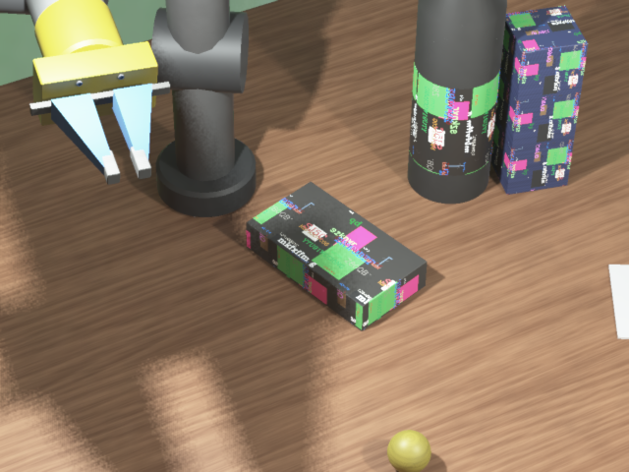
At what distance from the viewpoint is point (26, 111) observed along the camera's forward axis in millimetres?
1957

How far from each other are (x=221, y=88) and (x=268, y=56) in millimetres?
318

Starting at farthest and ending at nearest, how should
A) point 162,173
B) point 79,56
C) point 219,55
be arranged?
point 162,173
point 219,55
point 79,56

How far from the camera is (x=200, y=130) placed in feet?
5.820

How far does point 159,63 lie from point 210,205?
17.8 cm

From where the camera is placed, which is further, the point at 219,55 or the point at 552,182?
the point at 552,182

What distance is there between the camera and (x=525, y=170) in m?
1.844

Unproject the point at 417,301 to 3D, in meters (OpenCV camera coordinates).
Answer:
(0.103, 0.065, 1.745)

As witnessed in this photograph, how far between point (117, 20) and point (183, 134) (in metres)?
1.863

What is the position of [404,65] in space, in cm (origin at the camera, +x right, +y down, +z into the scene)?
(10.5, -19.8, 202.6)

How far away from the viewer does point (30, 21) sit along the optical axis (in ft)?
11.791

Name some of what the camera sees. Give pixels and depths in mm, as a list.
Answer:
- box (538, 99): 1779 mm

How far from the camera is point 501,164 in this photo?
186.2cm

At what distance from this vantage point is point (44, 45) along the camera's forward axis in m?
1.406

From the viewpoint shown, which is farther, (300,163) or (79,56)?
(300,163)

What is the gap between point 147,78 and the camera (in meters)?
1.393

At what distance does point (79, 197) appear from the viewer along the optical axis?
185.3cm

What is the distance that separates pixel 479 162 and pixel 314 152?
0.194m
